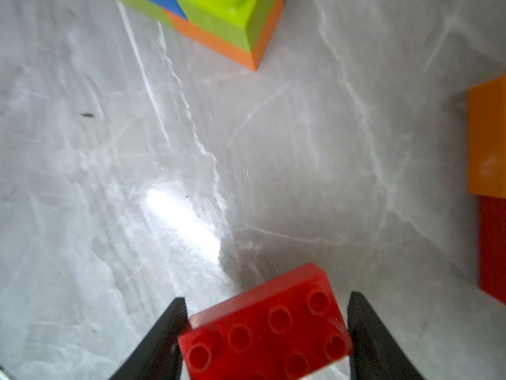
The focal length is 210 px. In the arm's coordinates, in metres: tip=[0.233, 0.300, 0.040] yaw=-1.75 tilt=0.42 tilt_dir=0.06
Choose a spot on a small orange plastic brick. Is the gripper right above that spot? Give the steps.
Small orange plastic brick: at (249, 59)
Going straight down, the gripper lands at: (258, 277)
Offset right in the image: about -0.004 m
Offset up in the image: about 0.107 m
Image right, in the arm's axes = (cos(yaw), sin(yaw)) = (cos(-1.75), sin(-1.75)) = (-0.178, -0.984)
Image up, in the arm's axes = (-sin(yaw), cos(yaw)) = (0.984, -0.178)
Move = offset right * image right + offset up * image up = -0.004 * (-0.178, -0.984) + 0.107 * (0.984, -0.178) = (0.106, -0.015) m
Target = tip + move = (0.233, 0.300) + (0.106, -0.015) = (0.339, 0.285) m
Distance to move = sqrt(0.106^2 + (-0.015)^2) = 0.107 m
Lined up (within 0.02 m)? 0.107 >= 0.02, so no
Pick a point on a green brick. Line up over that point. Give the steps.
Green brick: at (232, 19)
Going straight down, the gripper lands at: (258, 277)
Offset right in the image: about -0.007 m
Offset up in the image: about 0.107 m
Image right, in the arm's axes = (cos(yaw), sin(yaw)) = (cos(-1.75), sin(-1.75)) = (-0.178, -0.984)
Image up, in the arm's axes = (-sin(yaw), cos(yaw)) = (0.984, -0.178)
Move = offset right * image right + offset up * image up = -0.007 * (-0.178, -0.984) + 0.107 * (0.984, -0.178) = (0.107, -0.012) m
Target = tip + move = (0.233, 0.300) + (0.107, -0.012) = (0.340, 0.288) m
Distance to move = sqrt(0.107^2 + (-0.012)^2) = 0.108 m
Already lined up (within 0.02 m)? 0.108 >= 0.02, so no
